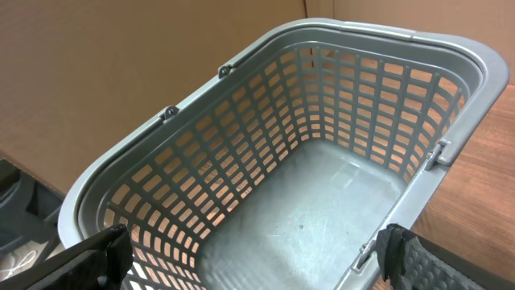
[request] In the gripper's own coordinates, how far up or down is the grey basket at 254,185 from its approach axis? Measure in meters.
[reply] 0.229 meters down.
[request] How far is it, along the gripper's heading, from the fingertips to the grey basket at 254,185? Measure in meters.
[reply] 0.362 meters forward.
